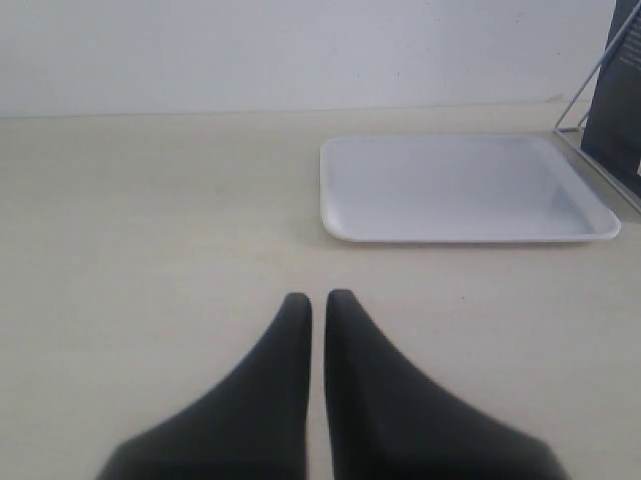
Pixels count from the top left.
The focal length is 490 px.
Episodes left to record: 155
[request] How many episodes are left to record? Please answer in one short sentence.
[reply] There are 155 episodes left to record.
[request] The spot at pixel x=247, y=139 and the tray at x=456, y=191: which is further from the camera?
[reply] the spot at pixel x=247, y=139
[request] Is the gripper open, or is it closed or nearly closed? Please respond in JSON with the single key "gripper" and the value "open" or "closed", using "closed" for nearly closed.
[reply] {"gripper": "closed"}
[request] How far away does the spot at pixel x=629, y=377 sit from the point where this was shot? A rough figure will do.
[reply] 320mm
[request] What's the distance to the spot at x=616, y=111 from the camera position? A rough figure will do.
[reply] 503mm
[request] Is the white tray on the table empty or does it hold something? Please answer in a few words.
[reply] It is empty.
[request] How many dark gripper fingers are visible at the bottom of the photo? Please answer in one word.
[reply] Two
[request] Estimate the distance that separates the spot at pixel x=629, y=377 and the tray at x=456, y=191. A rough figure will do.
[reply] 230mm
